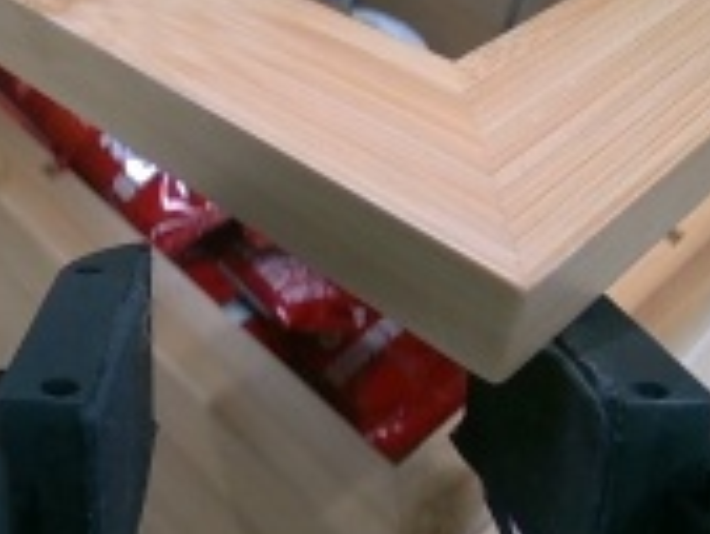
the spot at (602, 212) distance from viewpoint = 77 mm
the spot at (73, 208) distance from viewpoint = 129 mm
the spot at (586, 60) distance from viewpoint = 94 mm
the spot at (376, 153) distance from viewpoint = 79 mm
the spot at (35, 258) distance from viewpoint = 128 mm
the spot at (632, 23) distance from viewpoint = 100 mm
